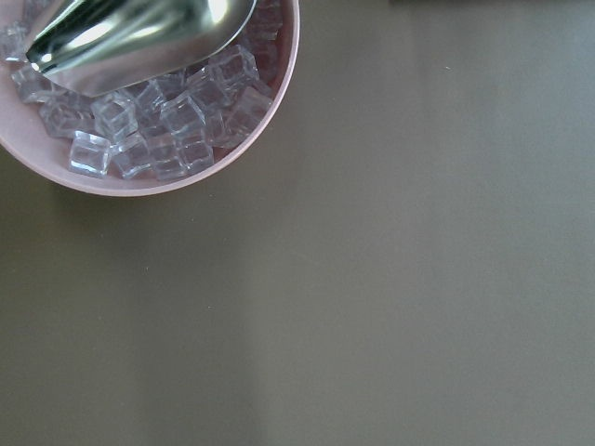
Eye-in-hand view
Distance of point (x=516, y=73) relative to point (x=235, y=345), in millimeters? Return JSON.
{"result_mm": 310}
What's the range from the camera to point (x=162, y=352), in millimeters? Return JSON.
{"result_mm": 338}
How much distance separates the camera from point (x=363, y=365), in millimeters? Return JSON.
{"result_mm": 338}
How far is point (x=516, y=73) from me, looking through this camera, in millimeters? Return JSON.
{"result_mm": 342}
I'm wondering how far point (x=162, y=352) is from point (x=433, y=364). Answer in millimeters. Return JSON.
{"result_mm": 213}
